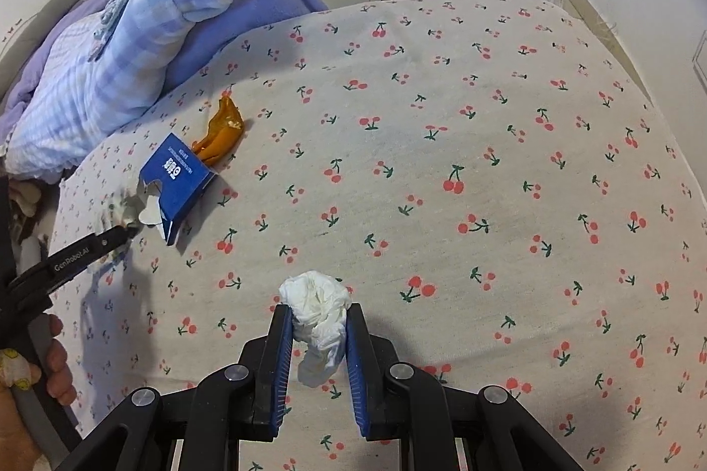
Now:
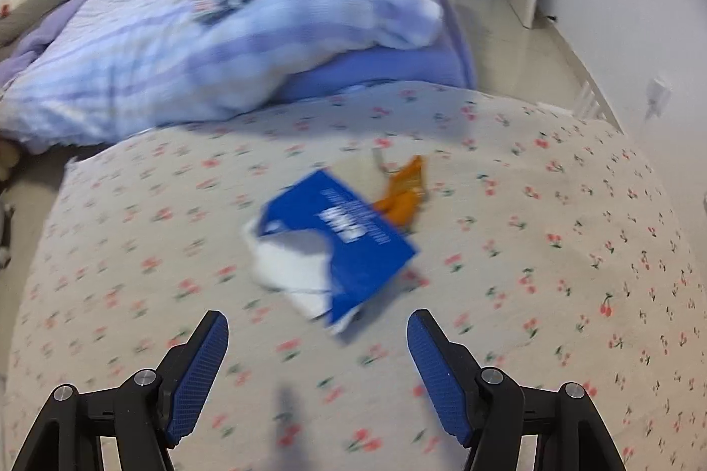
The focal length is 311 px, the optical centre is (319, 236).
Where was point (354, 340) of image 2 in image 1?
[186, 249]
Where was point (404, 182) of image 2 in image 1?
[220, 121]
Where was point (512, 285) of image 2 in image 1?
[314, 179]
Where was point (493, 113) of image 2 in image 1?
[323, 26]
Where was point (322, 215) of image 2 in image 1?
[163, 166]
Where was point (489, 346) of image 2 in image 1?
[283, 240]
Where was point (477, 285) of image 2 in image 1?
[279, 186]
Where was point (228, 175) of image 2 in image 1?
[137, 157]
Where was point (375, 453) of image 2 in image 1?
[195, 337]
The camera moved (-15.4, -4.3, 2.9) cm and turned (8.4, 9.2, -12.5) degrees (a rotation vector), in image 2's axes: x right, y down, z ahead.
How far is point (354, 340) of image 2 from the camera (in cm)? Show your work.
Match in image 1: (186, 249)
Lens distortion: too large to triangulate
Estimated depth ~ 16.6 cm
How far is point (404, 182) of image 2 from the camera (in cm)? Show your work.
Match in image 1: (220, 121)
Lens distortion: too large to triangulate
Estimated depth ~ 19.8 cm
